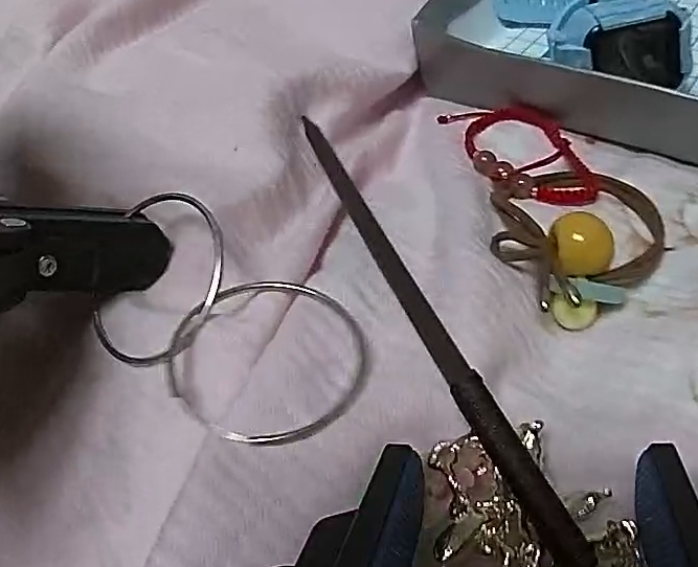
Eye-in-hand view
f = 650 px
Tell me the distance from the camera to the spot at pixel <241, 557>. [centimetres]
approximately 12.8 centimeters
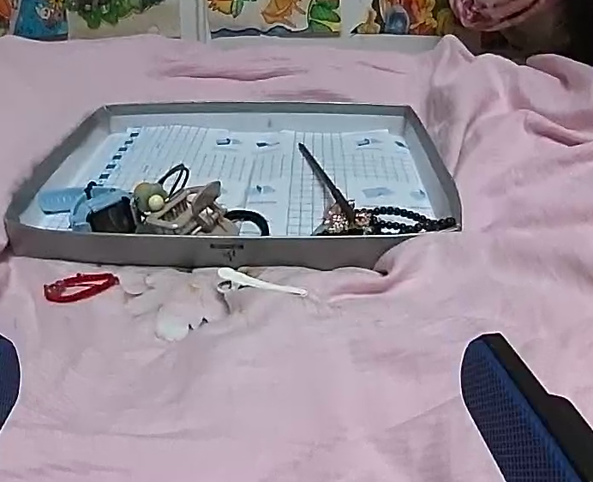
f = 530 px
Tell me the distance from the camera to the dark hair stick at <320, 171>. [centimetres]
approximately 46.7 centimeters
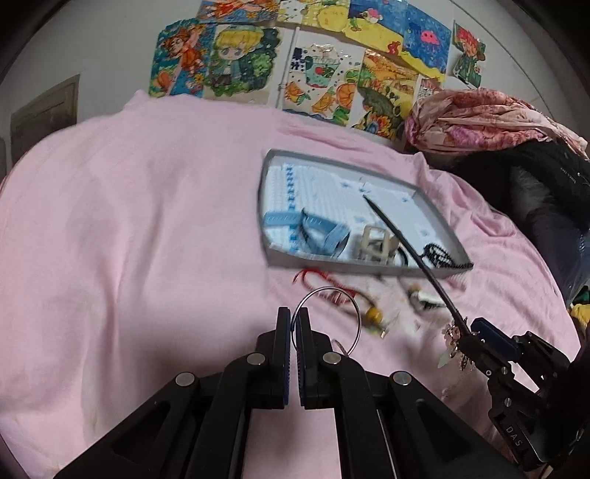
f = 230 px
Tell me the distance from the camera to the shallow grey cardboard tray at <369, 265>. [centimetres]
approximately 25.7 centimeters
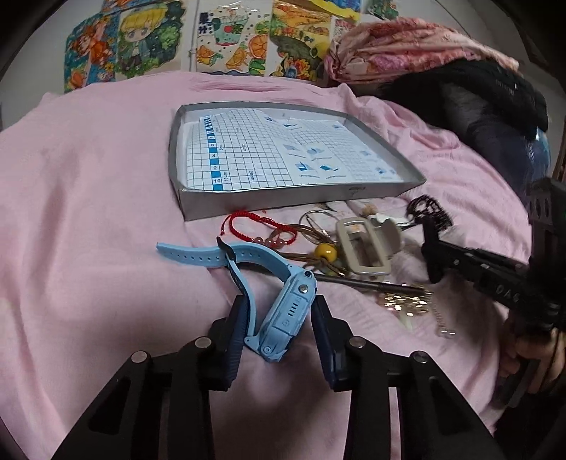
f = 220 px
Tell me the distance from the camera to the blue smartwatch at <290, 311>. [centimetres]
approximately 10.9 centimeters
